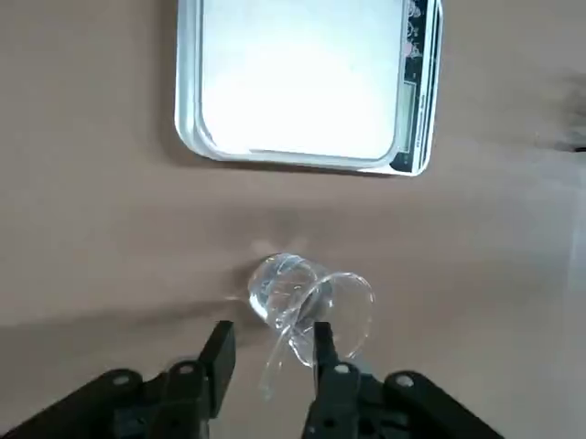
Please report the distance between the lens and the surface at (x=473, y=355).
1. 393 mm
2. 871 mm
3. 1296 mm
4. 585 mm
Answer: 1
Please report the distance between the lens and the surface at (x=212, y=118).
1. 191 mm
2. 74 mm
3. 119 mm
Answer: 1
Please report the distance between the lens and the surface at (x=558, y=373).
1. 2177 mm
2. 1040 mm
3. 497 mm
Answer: 3
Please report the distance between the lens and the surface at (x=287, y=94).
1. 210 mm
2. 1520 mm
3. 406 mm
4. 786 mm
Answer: 1
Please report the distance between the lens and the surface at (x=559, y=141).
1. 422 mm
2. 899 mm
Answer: 1
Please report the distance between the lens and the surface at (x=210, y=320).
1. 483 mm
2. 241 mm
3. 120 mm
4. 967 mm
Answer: 2
